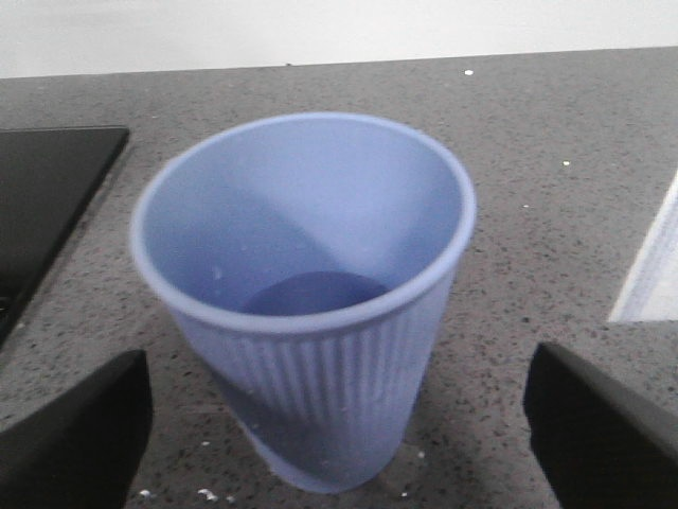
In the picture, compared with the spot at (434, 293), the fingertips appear lower.
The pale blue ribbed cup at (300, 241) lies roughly 66 mm from the fingertips.
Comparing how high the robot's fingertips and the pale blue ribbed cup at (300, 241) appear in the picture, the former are lower.
